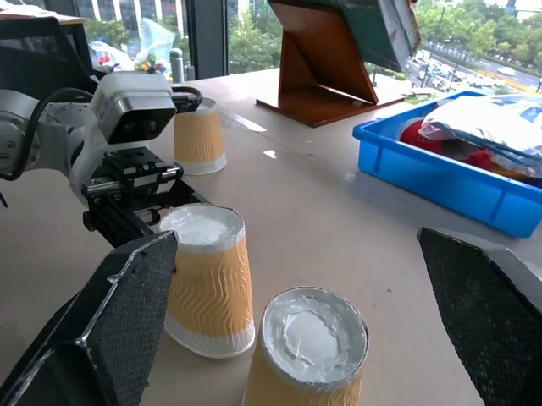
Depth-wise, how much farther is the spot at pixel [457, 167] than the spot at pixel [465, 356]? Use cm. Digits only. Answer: 29.7
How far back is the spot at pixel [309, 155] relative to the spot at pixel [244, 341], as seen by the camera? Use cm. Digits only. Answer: 28.2
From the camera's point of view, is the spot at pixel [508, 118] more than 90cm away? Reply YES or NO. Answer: NO
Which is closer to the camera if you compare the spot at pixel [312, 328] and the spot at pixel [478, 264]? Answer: spot at pixel [478, 264]
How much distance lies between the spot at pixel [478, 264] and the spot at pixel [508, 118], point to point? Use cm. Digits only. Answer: 48.0
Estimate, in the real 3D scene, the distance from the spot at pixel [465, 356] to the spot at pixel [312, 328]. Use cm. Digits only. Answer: 9.1
